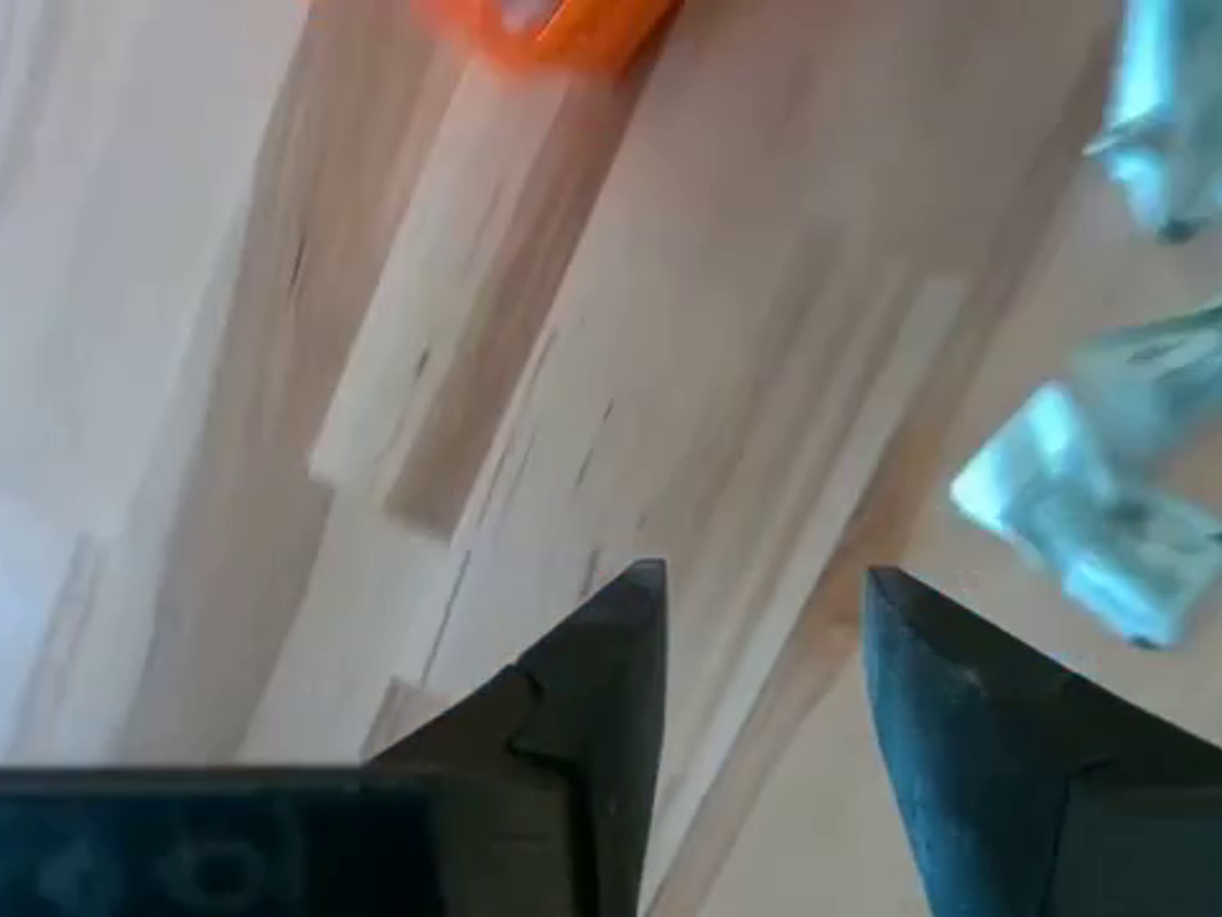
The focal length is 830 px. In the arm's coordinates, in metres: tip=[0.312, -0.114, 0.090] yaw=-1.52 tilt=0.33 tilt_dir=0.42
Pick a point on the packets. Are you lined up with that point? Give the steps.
Packets: at (1210, 352)
Going straight down, the gripper lands at: (790, 529)
Gap right in the picture ≈ 0.089 m
Gap up in the picture ≈ 0.040 m
Picture right, in the arm's axes = (cos(yaw), sin(yaw)) = (cos(-1.52), sin(-1.52)) = (0.051, -0.999)
Picture up, in the arm's axes = (-sin(yaw), cos(yaw)) = (0.999, 0.051)
Move = gap right × picture right + gap up × picture up = 0.089 × (0.051, -0.999) + 0.040 × (0.999, 0.051) = (0.044, -0.087) m
Goal = tip + move = (0.312, -0.114) + (0.044, -0.087) = (0.356, -0.201) m
Distance to move = √(0.044² + (-0.087)²) = 0.097 m
Lined up (within 0.02 m)? 0.097 ≥ 0.02, so no
